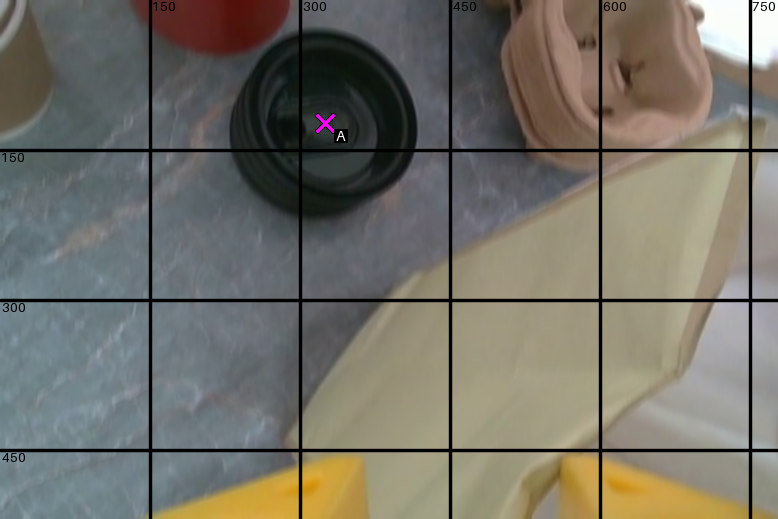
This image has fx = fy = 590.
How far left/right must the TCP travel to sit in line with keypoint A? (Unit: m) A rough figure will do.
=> Left 0.07 m
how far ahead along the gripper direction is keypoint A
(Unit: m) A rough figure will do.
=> 0.24 m
